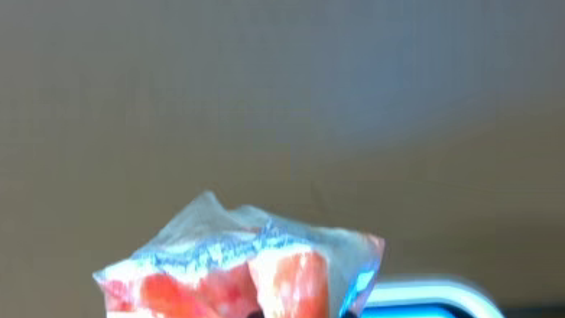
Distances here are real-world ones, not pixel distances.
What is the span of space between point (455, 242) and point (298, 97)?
9.9 cm

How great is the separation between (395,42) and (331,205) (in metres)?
0.086

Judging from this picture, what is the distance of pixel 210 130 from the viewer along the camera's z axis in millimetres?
209

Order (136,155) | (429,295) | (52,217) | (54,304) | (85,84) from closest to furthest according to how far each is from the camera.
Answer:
(429,295)
(85,84)
(136,155)
(52,217)
(54,304)

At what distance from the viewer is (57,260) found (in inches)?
12.44

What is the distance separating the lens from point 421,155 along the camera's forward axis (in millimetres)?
187

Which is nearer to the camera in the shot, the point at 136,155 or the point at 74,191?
the point at 136,155

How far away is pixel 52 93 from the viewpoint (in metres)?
0.221

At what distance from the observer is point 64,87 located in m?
0.217

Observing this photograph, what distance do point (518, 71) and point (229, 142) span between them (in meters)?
0.120

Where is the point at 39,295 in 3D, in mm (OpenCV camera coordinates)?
(-179, 101, 355)

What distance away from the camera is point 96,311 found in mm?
345

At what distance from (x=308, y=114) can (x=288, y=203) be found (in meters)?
0.052

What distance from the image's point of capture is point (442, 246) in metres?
0.214

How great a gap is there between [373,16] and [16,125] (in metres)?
0.187

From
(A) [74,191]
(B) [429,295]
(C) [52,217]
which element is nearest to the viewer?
(B) [429,295]

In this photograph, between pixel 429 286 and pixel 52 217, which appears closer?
pixel 429 286

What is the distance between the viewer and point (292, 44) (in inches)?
6.77

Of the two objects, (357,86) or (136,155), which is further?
(136,155)

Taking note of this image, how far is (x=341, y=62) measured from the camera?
171 mm

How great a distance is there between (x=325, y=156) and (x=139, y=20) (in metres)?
0.092

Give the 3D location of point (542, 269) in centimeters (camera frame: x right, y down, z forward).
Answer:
(11.9, 5.0, 20.6)

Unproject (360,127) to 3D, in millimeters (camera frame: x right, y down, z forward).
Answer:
(31, -12, 186)
